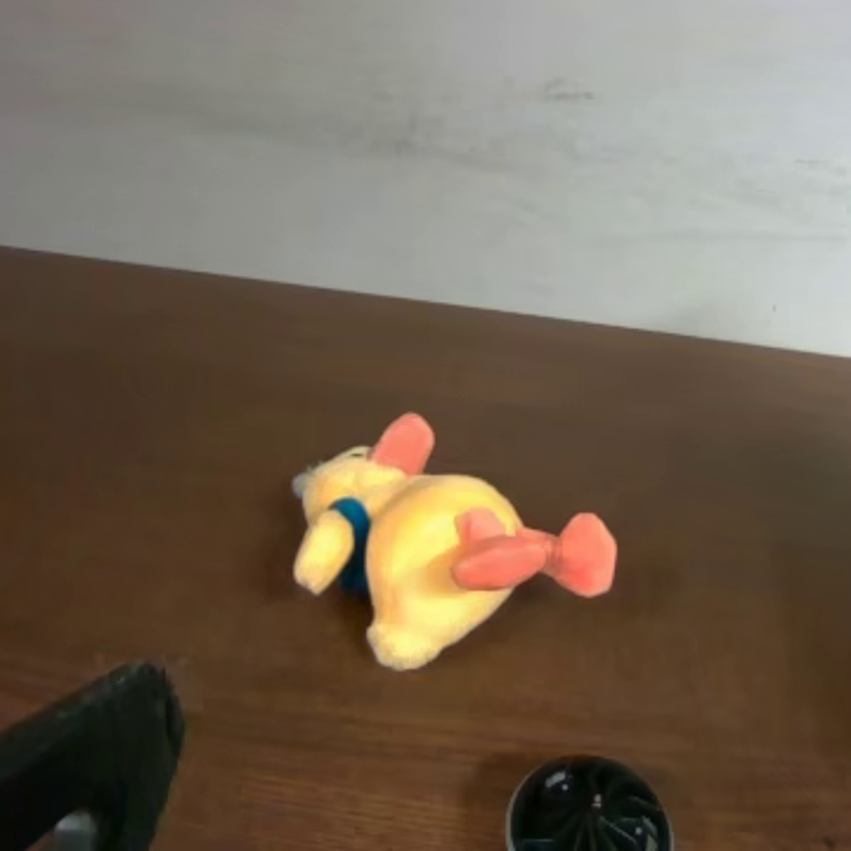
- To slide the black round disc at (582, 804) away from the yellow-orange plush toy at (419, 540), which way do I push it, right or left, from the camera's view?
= right
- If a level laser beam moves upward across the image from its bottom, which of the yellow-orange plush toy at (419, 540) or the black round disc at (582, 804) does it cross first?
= the black round disc
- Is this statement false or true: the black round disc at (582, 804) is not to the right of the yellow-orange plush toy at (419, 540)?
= false
